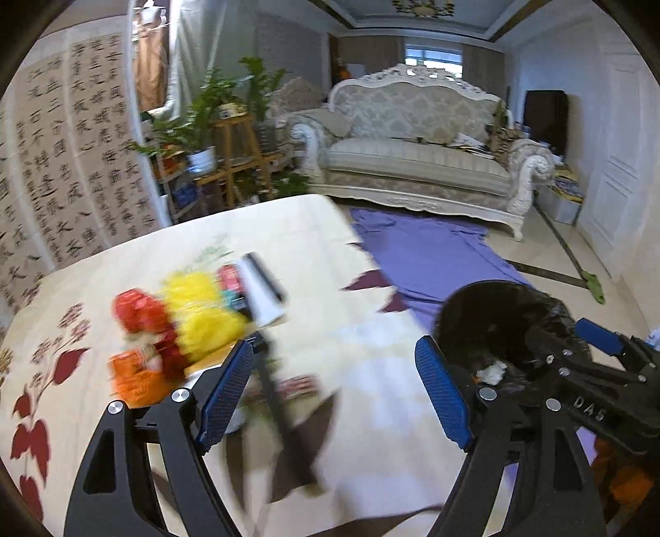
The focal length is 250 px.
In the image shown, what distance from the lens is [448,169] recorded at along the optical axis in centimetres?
133.2

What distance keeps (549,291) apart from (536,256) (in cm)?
34.4

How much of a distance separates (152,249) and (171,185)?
122.2cm

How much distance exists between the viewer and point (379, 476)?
11.8 centimetres

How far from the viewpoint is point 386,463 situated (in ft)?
0.406

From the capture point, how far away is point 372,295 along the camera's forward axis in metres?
0.236

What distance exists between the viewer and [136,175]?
2.678 feet

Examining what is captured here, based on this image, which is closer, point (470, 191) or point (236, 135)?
point (236, 135)

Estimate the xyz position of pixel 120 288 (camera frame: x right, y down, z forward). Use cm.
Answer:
(-30.2, 1.4, 26.5)

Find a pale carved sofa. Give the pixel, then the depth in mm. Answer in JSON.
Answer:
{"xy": [417, 165], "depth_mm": 1391}

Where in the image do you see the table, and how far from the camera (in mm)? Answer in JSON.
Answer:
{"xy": [321, 248], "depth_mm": 301}

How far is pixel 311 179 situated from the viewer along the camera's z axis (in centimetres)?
170.4

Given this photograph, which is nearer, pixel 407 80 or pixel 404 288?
pixel 404 288

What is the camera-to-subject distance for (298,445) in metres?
0.129

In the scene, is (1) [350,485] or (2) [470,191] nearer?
(1) [350,485]

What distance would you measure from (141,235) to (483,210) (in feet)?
6.458

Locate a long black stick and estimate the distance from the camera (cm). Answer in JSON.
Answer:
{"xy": [280, 400], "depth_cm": 14.7}

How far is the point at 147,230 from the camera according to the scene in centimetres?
96.3

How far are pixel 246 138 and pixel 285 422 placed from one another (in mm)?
1440

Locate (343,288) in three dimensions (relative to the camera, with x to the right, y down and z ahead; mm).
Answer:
(10, 10, 246)
